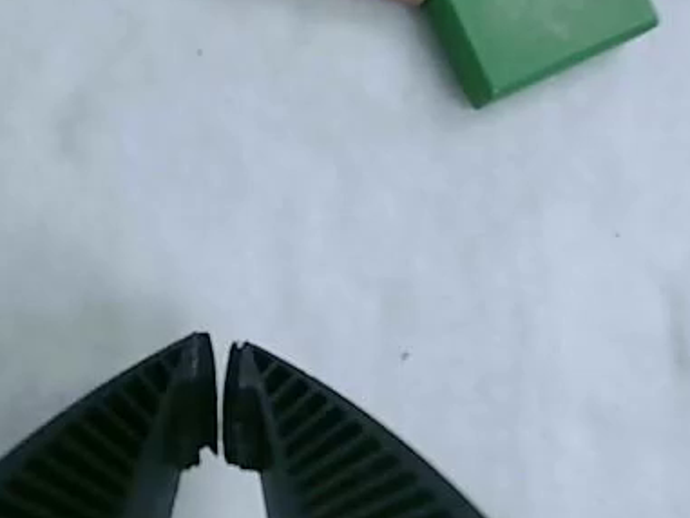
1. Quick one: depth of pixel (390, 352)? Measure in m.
0.142
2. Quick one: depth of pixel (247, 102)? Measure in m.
0.137
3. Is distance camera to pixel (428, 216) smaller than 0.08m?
No
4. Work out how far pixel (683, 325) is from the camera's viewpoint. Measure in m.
0.155
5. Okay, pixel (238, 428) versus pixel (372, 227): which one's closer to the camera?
pixel (238, 428)
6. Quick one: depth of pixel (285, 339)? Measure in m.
0.137
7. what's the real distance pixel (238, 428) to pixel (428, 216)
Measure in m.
0.053
